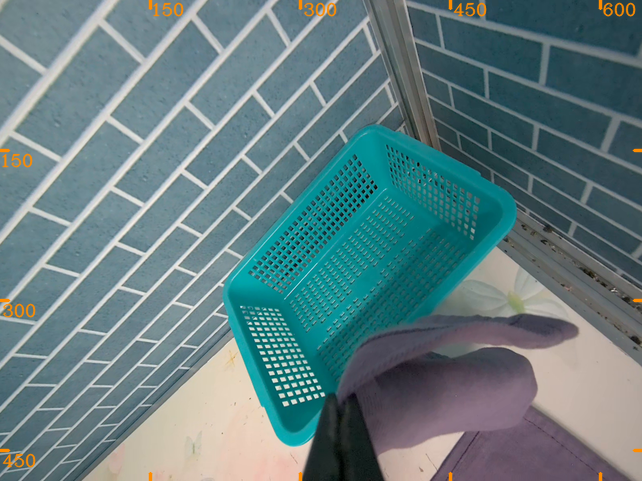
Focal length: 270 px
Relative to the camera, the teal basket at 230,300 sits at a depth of 42.4 cm.
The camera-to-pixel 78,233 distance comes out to 33.6 cm.
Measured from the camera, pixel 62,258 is 34.4 cm away.
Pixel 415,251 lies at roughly 41.2 cm from the camera.
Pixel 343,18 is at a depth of 32.8 cm.
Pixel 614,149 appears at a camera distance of 21.2 cm.
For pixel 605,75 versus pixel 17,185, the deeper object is pixel 17,185.
